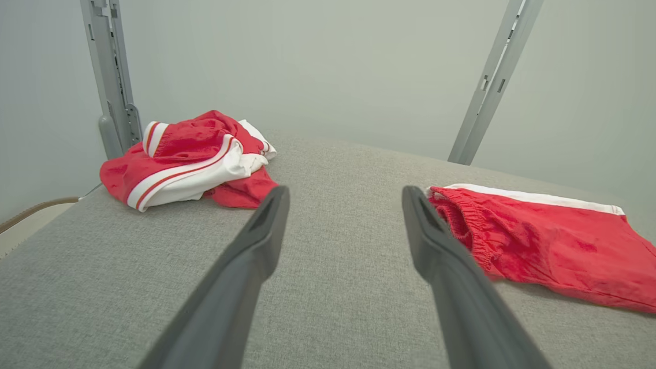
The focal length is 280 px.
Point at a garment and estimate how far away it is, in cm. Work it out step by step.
Location: (199, 157)
Edge pixels: (186, 120), (189, 199)
Size in the image = sqrt((189 - 186)**2 + (199 - 120)**2) = 79 px
True size ~ 8.6 cm
Depth = focal length * true size / size in the image = 280 * 8.6 / 79 = 30.5 cm
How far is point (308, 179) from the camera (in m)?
0.379
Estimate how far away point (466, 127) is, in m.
0.802
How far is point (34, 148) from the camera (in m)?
0.534
